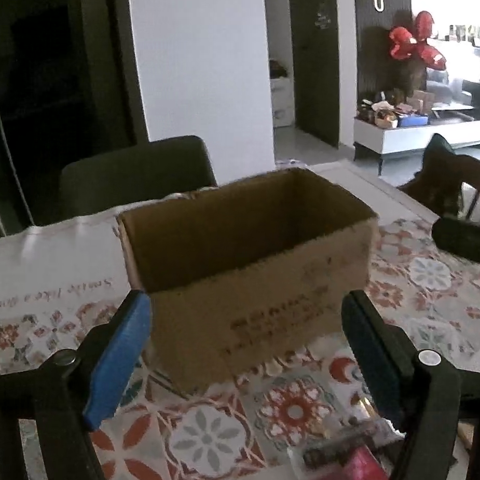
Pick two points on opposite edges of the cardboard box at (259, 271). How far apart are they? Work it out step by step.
Actual size ≈ 20.2 cm
Endpoints: (234, 183), (283, 354)
Size in pixels = √((283 − 234)² + (354 − 183)²) = 178 px
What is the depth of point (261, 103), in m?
1.469
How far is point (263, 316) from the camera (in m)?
0.276
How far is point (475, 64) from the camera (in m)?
2.588
